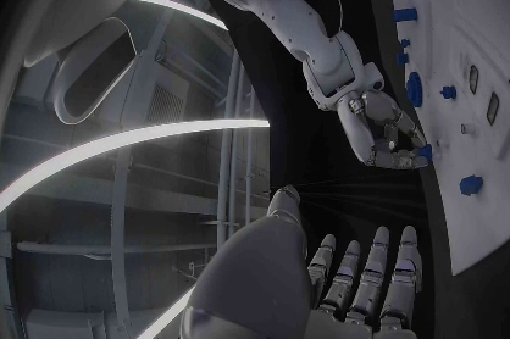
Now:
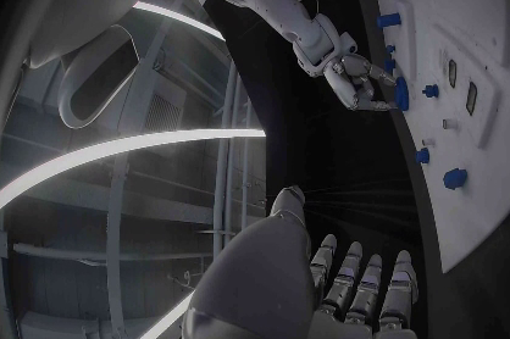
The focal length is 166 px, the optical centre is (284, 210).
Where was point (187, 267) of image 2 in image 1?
[191, 258]
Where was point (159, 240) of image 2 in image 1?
[163, 232]
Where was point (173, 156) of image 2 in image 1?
[177, 148]
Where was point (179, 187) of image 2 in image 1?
[183, 178]
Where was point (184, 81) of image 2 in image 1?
[187, 71]
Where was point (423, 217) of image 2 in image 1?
[433, 218]
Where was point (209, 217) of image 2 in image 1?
[213, 208]
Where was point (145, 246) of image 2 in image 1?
[150, 239]
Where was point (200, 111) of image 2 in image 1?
[203, 102]
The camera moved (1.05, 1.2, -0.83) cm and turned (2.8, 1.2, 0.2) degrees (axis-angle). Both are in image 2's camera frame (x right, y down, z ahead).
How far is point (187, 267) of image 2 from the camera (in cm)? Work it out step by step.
In image 1: (191, 258)
Lens distortion: too large to triangulate
Estimated depth ~ 213.5 cm
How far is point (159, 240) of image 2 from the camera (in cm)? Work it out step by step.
In image 1: (163, 232)
Lens distortion: too large to triangulate
Estimated depth ~ 184.1 cm
